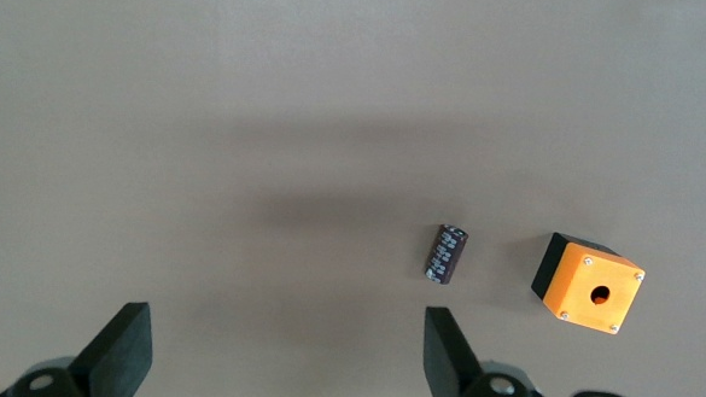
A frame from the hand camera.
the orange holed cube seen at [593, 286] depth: 19.1 inches.
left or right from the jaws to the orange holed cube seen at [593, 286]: Right.
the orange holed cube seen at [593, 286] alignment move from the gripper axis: 11.7 inches right; 4.8 inches down.
